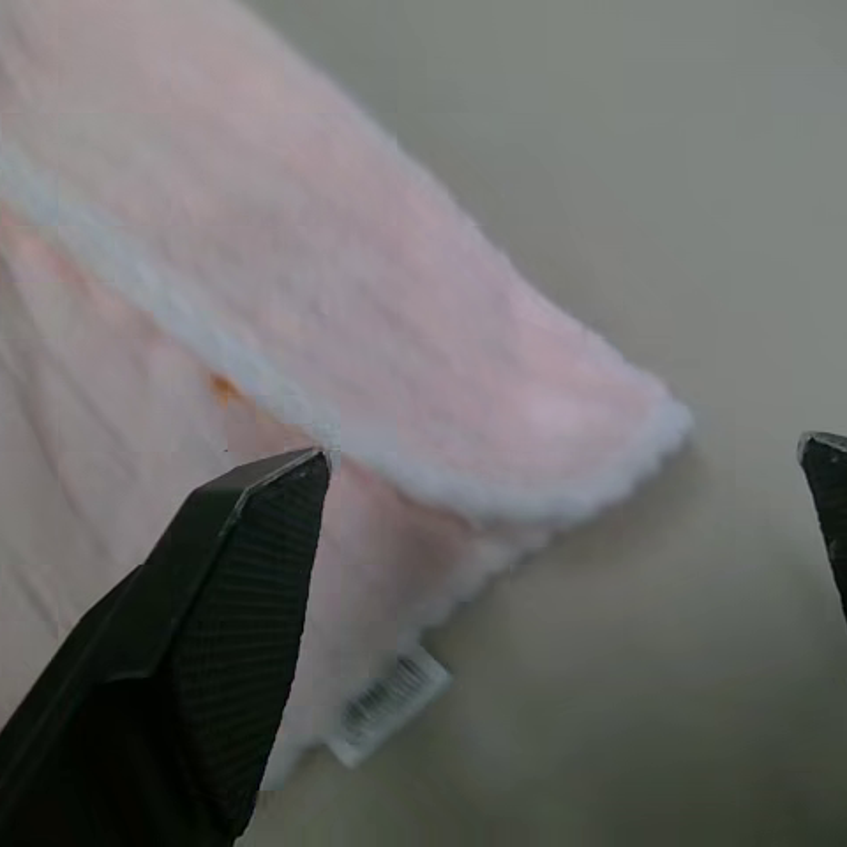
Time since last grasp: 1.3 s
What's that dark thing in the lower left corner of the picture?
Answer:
A black gripper finger
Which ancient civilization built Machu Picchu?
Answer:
Machu Picchu was built by the Inca.
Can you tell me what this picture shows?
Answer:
A folded pale pink cloth with white edging and a small white tag lies on a plain grey surface, between two black gripper fingers.
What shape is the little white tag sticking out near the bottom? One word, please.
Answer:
Rectangular
Camera-to-small white tag at x=383, y=703 range?
Answer:
About 12.2 cm
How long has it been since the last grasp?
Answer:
It has been 1.3 seconds since the last grasp.
